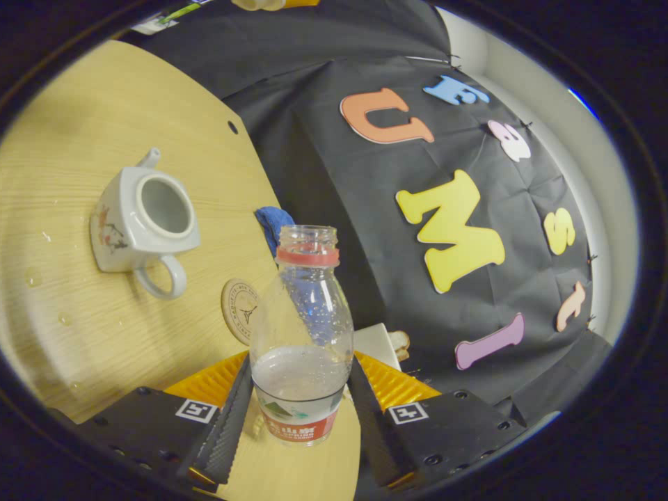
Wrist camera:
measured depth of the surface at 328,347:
10.4 cm.
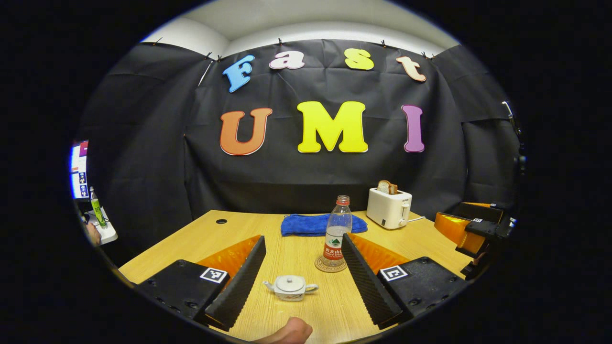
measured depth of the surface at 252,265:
9.2 cm.
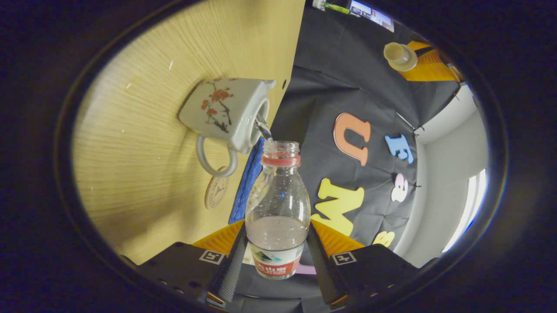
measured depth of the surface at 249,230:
11.3 cm.
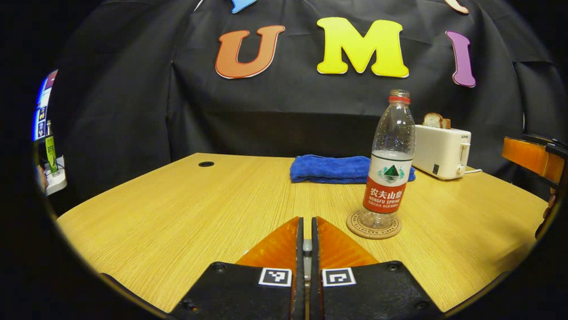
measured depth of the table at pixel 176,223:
23.9 cm.
